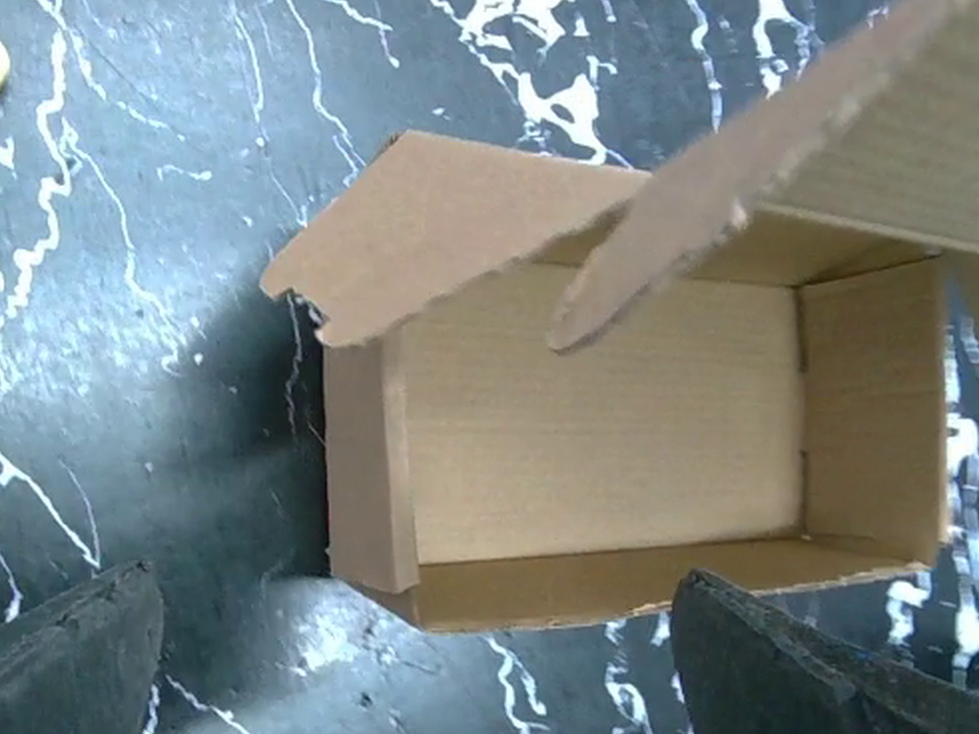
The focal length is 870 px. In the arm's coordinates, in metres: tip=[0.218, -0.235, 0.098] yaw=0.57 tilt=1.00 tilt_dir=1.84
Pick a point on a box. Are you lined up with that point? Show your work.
Box: pixel (639, 348)
Going straight down, the gripper lands at: (282, 569)
Gap right in the picture ~ 0.109 m
Gap up in the picture ~ 0.067 m
Picture right, in the arm's axes = (cos(yaw), sin(yaw)) = (cos(0.57), sin(0.57)) = (0.842, 0.540)
Picture up, in the arm's axes = (-sin(yaw), cos(yaw)) = (-0.540, 0.842)
Move = gap right * picture right + gap up * picture up = 0.109 * (0.842, 0.540) + 0.067 * (-0.540, 0.842) = (0.056, 0.115) m
Target = tip + move = (0.218, -0.235) + (0.056, 0.115) = (0.274, -0.120) m
Length of the move = sqrt(0.056**2 + 0.115**2) = 0.128 m
Lined up (within 0.02 m)? 0.128 >= 0.02, so no
